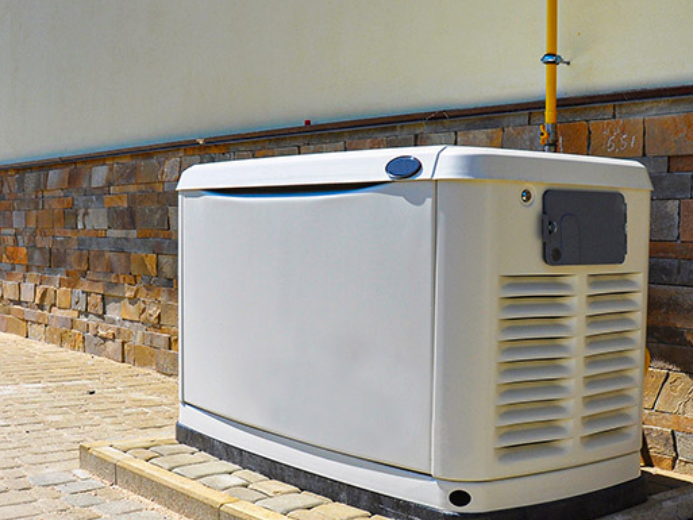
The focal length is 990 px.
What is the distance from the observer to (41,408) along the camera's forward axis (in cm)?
639

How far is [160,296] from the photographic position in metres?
7.89

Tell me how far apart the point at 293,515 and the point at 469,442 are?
2.46ft

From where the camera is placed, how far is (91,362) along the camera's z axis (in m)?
8.49

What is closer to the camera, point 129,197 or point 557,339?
point 557,339

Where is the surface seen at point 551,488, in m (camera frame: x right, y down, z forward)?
(0.73, 0.81, 3.48)

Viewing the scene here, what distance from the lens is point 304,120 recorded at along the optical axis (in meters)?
6.69

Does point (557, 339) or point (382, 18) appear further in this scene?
point (382, 18)

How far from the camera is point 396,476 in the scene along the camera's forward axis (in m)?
3.48

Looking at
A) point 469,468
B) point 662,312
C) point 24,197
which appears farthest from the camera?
point 24,197

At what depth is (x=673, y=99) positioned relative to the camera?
440 cm

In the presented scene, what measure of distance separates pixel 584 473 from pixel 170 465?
181 centimetres

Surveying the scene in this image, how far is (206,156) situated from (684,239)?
4.18m

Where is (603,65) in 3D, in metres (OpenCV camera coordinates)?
(1.21, -0.92, 4.71)

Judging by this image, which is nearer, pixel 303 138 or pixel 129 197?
pixel 303 138

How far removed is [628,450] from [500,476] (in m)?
0.71

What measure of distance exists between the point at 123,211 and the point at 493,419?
5.83 m

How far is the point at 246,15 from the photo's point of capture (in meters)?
7.28

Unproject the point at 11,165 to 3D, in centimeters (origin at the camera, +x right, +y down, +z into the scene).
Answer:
(-367, -103, 1079)

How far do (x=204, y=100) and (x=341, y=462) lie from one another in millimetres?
4632

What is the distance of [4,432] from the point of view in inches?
222

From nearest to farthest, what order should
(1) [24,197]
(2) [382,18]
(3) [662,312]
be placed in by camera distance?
(3) [662,312] < (2) [382,18] < (1) [24,197]

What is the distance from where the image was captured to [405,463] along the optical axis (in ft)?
11.3
